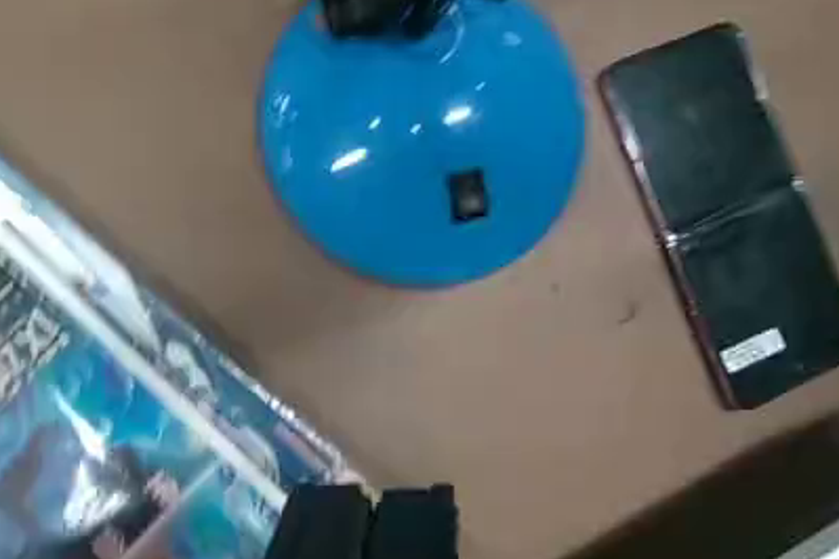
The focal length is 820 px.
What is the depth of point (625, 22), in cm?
37.2
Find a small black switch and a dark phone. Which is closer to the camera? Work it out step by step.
Small black switch: at (469, 202), depth ≈ 31.7 cm
Dark phone: at (749, 261), depth ≈ 37.1 cm
Comparison: 31.7 < 37.1
Closer: small black switch
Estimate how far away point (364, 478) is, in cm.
34.1
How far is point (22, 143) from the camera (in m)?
0.319
